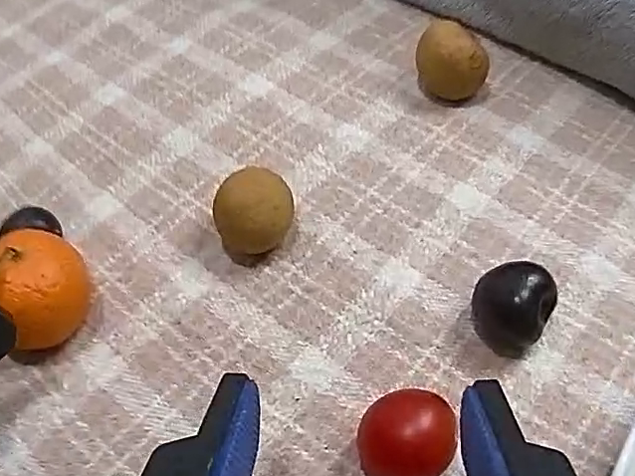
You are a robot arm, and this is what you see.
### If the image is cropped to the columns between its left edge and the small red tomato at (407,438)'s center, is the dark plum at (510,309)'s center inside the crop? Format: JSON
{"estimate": "no"}

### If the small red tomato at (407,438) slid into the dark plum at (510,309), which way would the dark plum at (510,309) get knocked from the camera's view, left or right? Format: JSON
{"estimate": "right"}

